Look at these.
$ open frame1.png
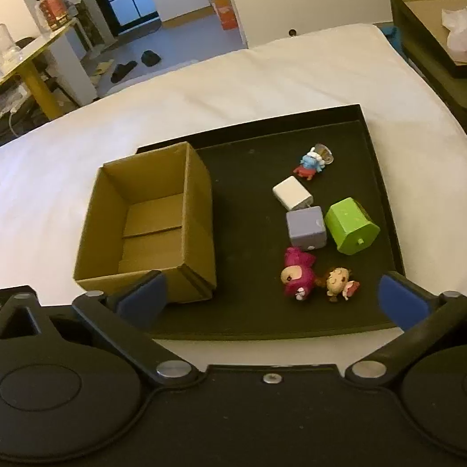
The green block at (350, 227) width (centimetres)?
5.1
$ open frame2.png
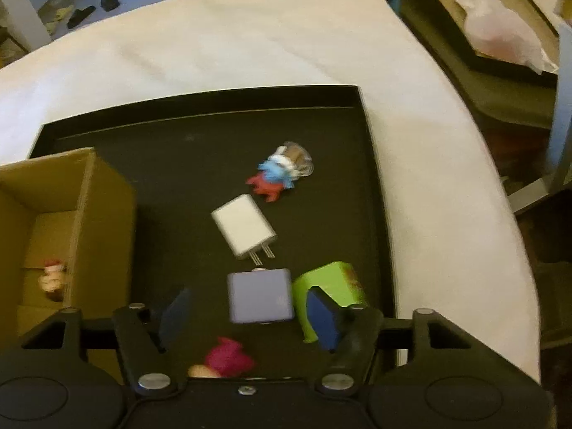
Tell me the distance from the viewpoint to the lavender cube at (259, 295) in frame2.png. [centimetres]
22.1
